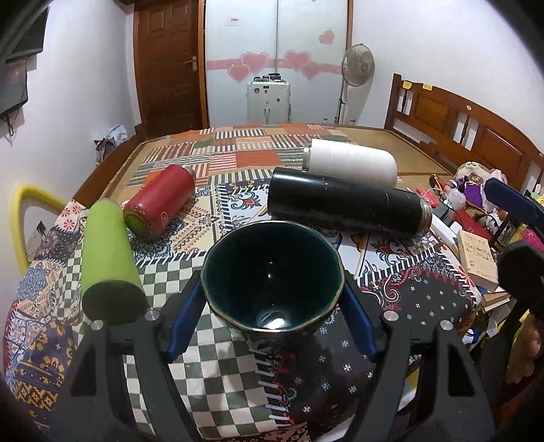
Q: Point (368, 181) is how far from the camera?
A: 25.5 centimetres.
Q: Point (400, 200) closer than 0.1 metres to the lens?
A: No.
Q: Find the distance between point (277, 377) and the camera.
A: 12.5 centimetres.
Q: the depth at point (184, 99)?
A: 214.3 centimetres.
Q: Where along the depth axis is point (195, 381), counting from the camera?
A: 11.8 centimetres.
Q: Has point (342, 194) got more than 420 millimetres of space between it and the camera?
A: No.
